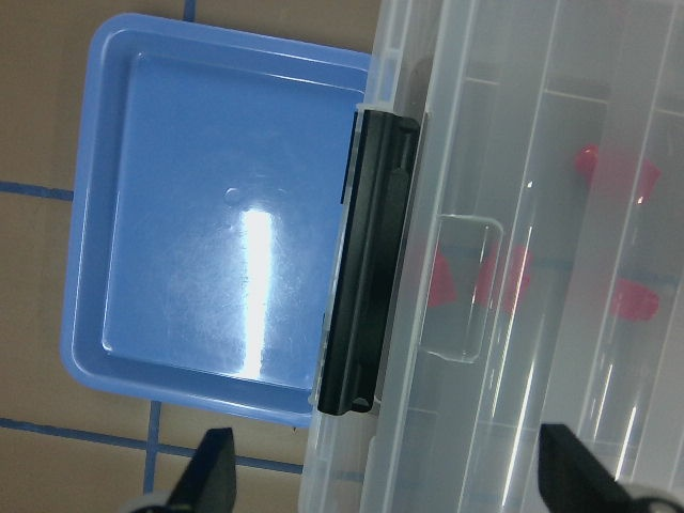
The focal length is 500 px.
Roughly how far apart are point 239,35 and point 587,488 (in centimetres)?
41.0

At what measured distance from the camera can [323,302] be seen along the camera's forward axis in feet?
1.51

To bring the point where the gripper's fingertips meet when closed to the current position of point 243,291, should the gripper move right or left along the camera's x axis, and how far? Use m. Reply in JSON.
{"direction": "left", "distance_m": 0.108}

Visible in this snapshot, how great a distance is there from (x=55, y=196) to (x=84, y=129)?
0.08 metres

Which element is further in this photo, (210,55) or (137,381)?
(137,381)

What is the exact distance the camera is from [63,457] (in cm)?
49.7

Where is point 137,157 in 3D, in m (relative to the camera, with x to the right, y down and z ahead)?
(-0.189, -0.092, 0.452)

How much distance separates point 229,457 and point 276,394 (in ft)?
1.09

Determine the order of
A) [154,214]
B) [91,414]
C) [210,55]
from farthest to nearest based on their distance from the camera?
[91,414] → [154,214] → [210,55]

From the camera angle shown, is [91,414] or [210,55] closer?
[210,55]

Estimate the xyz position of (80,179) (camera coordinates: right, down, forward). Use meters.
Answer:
(-0.230, -0.069, 0.431)

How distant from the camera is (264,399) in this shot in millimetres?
460

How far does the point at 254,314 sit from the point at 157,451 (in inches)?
6.81

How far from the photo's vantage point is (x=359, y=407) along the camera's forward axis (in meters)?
0.29

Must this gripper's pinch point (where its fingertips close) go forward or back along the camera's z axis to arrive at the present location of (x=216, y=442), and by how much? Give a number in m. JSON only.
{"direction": "back", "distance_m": 0.026}

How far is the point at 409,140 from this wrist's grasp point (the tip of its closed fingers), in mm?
169

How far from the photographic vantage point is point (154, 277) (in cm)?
46.6

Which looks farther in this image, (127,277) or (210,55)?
(127,277)

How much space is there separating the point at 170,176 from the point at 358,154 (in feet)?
0.81

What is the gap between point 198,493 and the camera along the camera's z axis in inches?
4.42

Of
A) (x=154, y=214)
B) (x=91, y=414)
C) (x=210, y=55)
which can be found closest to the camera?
(x=210, y=55)

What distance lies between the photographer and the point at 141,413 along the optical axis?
486 millimetres

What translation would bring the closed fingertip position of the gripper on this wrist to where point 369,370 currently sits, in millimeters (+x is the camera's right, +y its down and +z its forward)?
(2, 9, 133)

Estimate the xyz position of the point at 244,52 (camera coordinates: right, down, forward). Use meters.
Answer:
(-0.085, -0.174, 0.419)

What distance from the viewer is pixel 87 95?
42.3 centimetres

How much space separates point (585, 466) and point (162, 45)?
0.44 meters

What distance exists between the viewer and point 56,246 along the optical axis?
1.534ft
